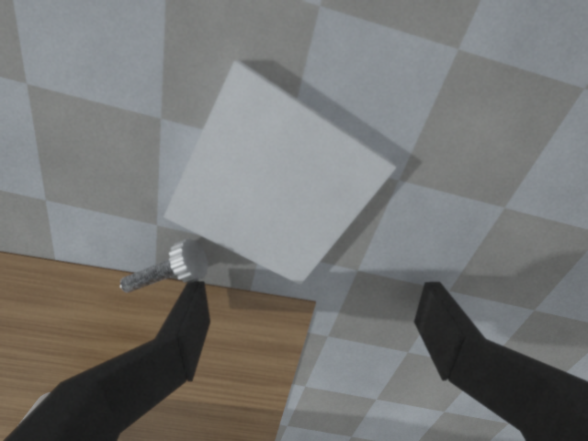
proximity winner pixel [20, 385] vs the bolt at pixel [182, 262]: bolt at pixel [182, 262]
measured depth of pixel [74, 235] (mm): 108
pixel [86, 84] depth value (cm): 8.4
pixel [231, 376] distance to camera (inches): 5.6
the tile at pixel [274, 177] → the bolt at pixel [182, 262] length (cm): 3.9
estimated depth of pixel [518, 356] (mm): 80
